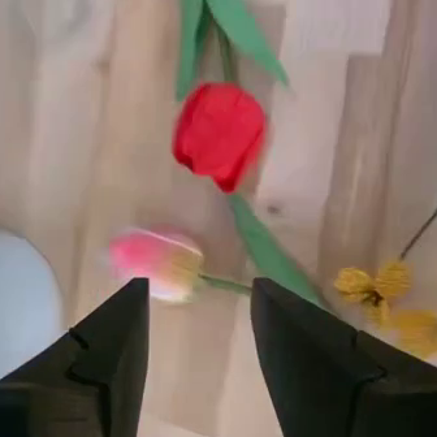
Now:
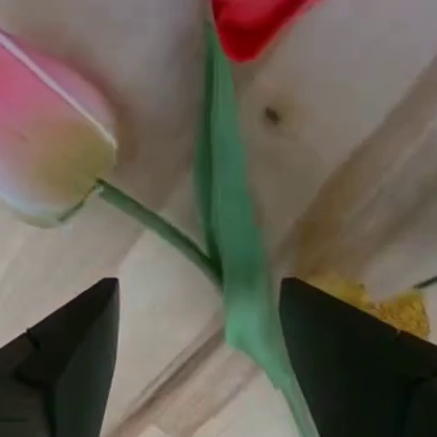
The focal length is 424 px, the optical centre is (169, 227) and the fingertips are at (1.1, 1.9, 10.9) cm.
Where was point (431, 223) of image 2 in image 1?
[394, 226]
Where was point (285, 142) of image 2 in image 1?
[287, 219]
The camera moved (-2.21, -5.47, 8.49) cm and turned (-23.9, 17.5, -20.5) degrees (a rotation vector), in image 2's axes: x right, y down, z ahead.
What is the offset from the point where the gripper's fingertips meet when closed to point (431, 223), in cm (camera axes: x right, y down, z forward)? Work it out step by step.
Match in image 1: (394, 226)
Lens distortion: small
Corrected for the turn = (394, 226) rotated by (23.9, -17.5, 20.5) degrees = (274, 107)
Disparity in x = 274 − 431 = -157 px
Pixels from centre = 274 − 169 = 105 px
Depth = (focal length × move right − pixels from centre × move ahead) / disparity = (424 × (-2.21) − 105 × 8.49) / (-157) = (-937.04 − 891.45) / (-157) = -1828.49 / (-157) = 11.6 cm
Right of the camera = (x − centre x) × depth / focal length = (431 − 169) × 11.6 / 424 = 7.2 cm
Down from the camera = (y − centre y) × depth / focal length = (223 − 227) × 11.6 / 424 = -0.1 cm
From the fingertips = (right, down, depth) − fingertips = (7.2, -0.1, 11.6) − (1.1, 1.9, 10.9) = (6.1, -2.0, 0.7) cm
Between the fingers? no
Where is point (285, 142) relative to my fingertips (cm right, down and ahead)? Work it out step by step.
Match in image 1: (287, 219)
Lens distortion: small
Corrected for the turn = (287, 219) rotated by (23.9, -17.5, 20.5) degrees = (188, 58)
Disparity in x = 188 − 285 = -97 px
Pixels from centre = 188 − 169 = 19 px
Depth = (focal length × move right − pixels from centre × move ahead) / disparity = (424 × (-2.21) − 19 × 8.49) / (-97) = (-937.04 − 161.31) / (-97) = -1098.35 / (-97) = 11.3 cm
Right of the camera = (x − centre x) × depth / focal length = (285 − 169) × 11.3 / 424 = 3.1 cm
Down from the camera = (y − centre y) × depth / focal length = (142 − 227) × 11.3 / 424 = -2.3 cm
From the fingertips = (right, down, depth) − fingertips = (3.1, -2.3, 11.3) − (1.1, 1.9, 10.9) = (2.0, -4.2, 0.4) cm
Between the fingers? no
